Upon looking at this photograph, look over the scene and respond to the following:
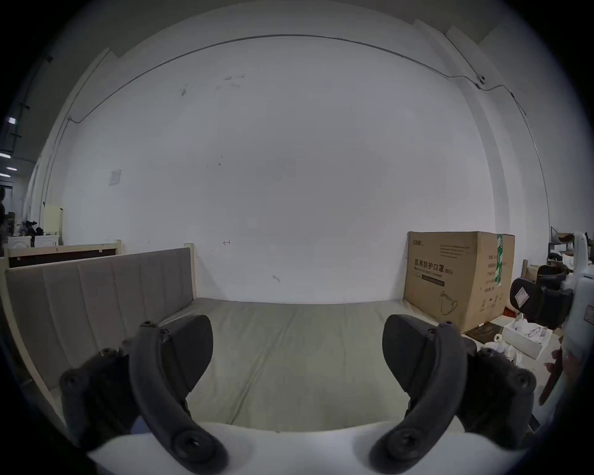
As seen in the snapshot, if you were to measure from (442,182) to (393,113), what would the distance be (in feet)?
2.29

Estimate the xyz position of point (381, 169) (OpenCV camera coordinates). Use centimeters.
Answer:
(59.3, -48.2, 109.0)

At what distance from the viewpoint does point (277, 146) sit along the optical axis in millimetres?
1081

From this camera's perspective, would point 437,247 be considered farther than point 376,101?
No

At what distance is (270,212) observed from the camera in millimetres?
1092

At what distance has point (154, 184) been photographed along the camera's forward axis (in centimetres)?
107.4

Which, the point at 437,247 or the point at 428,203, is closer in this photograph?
the point at 437,247

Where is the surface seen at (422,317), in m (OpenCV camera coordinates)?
(0.711, 0.448, 0.769)

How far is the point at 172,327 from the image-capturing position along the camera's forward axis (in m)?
0.06

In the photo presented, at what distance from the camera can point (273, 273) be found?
109.6 centimetres

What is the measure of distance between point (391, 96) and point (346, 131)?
65.6 cm

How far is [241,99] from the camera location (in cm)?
106.7

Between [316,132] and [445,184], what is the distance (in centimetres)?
113.2

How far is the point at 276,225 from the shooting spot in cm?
109.4

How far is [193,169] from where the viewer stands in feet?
3.54

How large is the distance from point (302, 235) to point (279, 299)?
44.5 centimetres

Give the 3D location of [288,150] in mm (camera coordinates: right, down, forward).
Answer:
(-61, -590, 1083)

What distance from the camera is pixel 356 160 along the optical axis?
1.09 metres

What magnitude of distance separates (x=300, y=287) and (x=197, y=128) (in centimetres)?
144.0

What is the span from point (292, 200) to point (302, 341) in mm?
802
